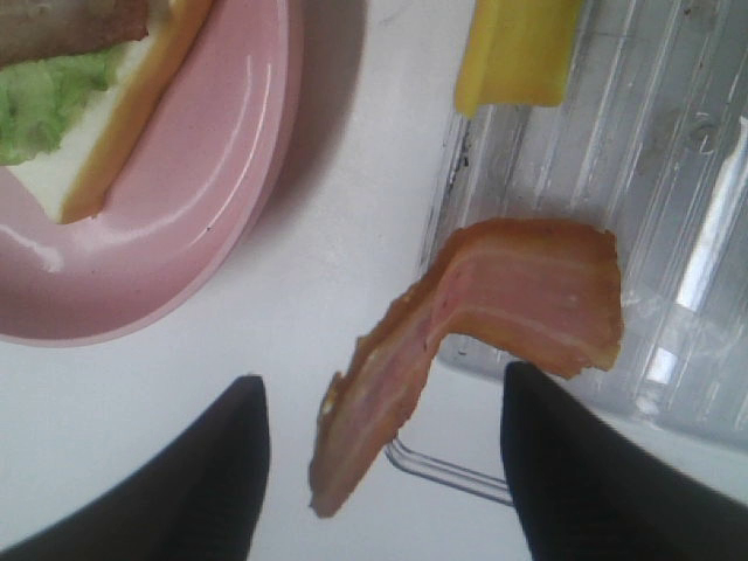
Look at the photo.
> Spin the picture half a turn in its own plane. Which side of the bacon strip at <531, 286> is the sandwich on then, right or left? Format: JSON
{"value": "right"}
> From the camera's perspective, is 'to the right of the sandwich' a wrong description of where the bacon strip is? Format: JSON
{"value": "no"}
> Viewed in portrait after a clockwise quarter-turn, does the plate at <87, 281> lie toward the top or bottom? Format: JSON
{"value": "top"}
